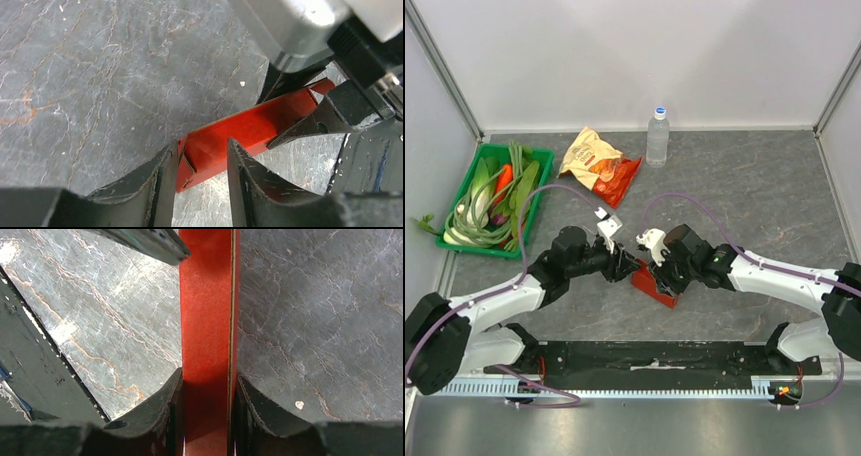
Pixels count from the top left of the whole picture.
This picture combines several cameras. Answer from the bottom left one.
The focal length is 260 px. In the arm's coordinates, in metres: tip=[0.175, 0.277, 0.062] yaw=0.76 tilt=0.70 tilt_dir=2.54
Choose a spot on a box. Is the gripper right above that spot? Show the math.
Box: pixel (207, 301)
Where the gripper would land: (208, 373)
Offset right in the picture ≈ 0.006 m
Offset up in the picture ≈ 0.043 m
Picture right, in the arm's axes = (cos(yaw), sin(yaw)) = (cos(0.76), sin(0.76)) = (0.725, 0.689)
Picture up, in the arm's axes = (-sin(yaw), cos(yaw)) = (-0.689, 0.725)
Move = offset right × picture right + offset up × picture up = 0.006 × (0.725, 0.689) + 0.043 × (-0.689, 0.725) = (-0.025, 0.035) m
Goal = tip + move = (0.175, 0.277) + (-0.025, 0.035) = (0.150, 0.312) m
Length of the move = √((-0.025)² + 0.035²) = 0.043 m
Lined up (within 0.02 m)? 0.043 ≥ 0.02, so no
